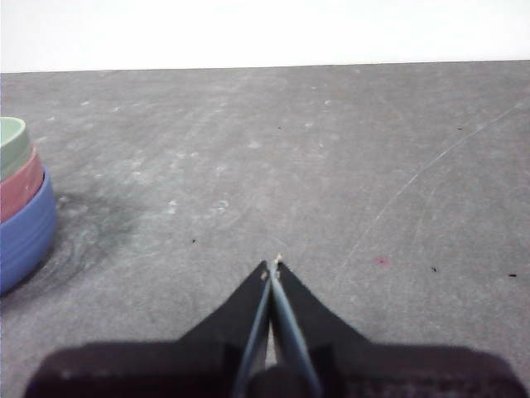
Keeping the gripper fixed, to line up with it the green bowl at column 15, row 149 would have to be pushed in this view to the right.
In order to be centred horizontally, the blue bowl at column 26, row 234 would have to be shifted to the right.
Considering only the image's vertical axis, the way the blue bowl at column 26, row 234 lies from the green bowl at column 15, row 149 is down.
